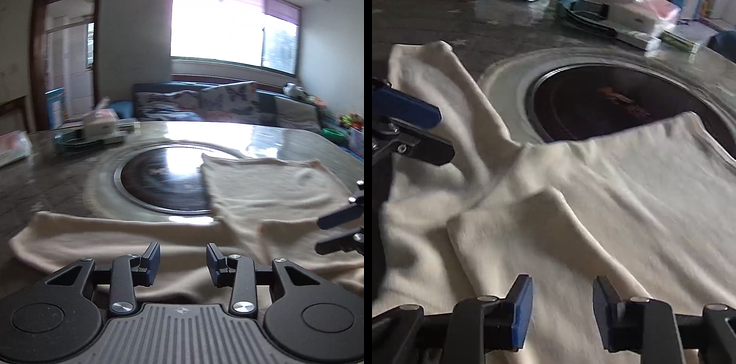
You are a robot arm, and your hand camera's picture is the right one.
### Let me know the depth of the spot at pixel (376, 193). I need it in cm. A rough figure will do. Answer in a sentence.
The spot at pixel (376, 193) sits 23 cm from the camera.

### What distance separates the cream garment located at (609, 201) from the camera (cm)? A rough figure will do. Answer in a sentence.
The distance between the lens and the cream garment located at (609, 201) is 25 cm.

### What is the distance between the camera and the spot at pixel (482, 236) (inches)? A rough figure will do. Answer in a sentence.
Measured from the camera, the spot at pixel (482, 236) is 8 in away.

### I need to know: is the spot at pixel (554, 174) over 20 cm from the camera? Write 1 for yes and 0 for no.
1

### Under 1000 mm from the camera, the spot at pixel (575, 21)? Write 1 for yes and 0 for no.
1

